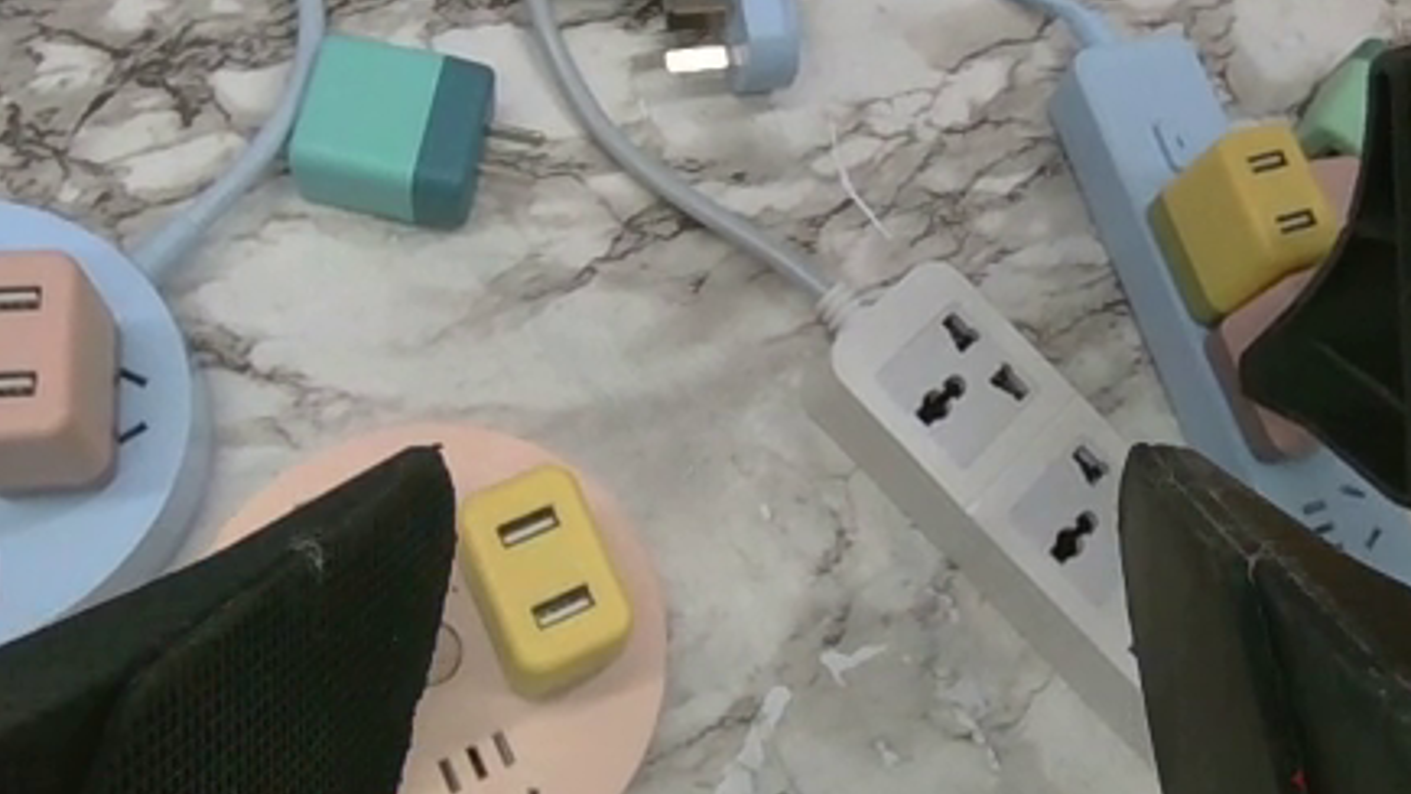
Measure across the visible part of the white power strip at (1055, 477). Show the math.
Real span ≈ 5.5 cm
Endpoints: (962, 569), (1109, 426)
Span in the image = √((1109 - 962)² + (569 - 426)²) = 205 px
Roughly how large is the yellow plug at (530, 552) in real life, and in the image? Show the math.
Real span ≈ 4.4 cm
Endpoints: (501, 481), (584, 680)
Span in the image = √((584 - 501)² + (680 - 481)²) = 216 px
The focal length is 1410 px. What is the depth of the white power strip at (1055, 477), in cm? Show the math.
Depth = focal length × real span / span in the image = 1410 × 5.5 / 205 = 37.8 cm
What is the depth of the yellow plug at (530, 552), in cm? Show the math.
Depth = focal length × real span / span in the image = 1410 × 4.4 / 216 = 28.7 cm
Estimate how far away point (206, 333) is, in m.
0.357
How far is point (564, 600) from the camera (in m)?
0.286
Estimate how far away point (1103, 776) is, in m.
0.377
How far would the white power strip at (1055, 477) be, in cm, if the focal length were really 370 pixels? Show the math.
Depth = focal length × real span / span in the image = 370 × 5.5 / 205 = 9.9 cm
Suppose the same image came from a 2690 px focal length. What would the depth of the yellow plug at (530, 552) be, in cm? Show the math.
Depth = focal length × real span / span in the image = 2690 × 4.4 / 216 = 54.8 cm
